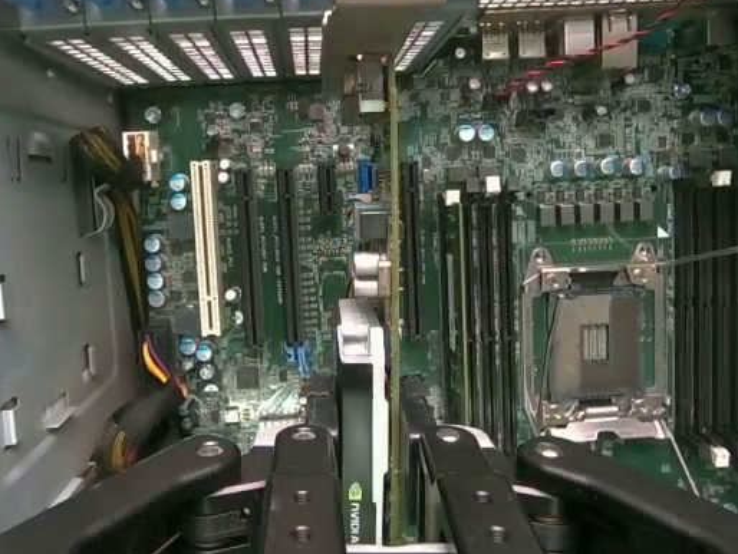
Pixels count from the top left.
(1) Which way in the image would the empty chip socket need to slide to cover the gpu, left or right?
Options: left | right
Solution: left
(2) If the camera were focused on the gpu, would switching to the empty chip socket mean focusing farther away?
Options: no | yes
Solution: yes
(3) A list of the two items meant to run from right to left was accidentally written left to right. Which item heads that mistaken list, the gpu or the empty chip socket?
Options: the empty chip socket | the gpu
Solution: the gpu
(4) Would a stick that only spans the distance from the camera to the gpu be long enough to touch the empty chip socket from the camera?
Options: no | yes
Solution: no
